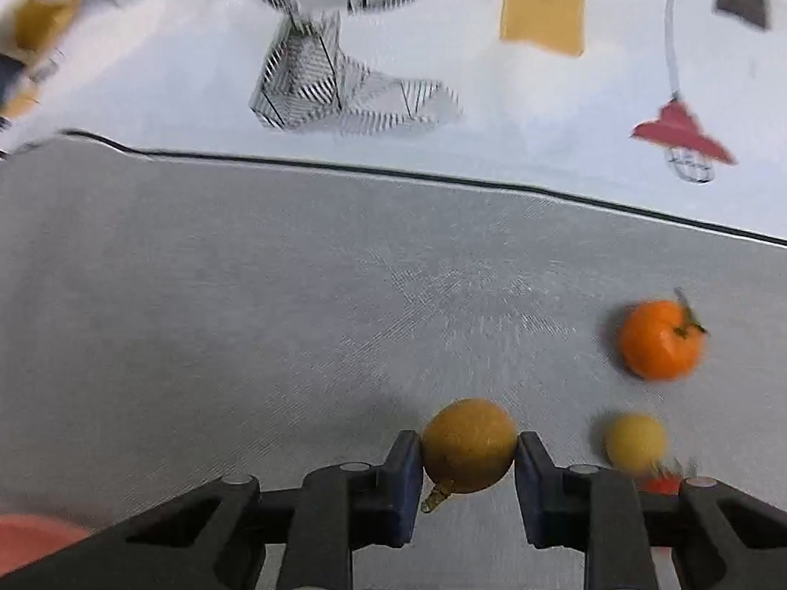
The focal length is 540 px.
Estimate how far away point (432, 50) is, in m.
0.318
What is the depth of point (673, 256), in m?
0.285
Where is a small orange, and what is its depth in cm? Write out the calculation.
Position in the image: (660, 337)
Edges: (659, 300), (664, 380)
Apparent span = sqrt((664 - 659)^2 + (380 - 300)^2) = 80 px
Real span: about 3.6 cm
Depth = focal length * real span / apparent span = 540 * 3.6 / 80 = 24.3 cm
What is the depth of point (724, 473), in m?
0.231
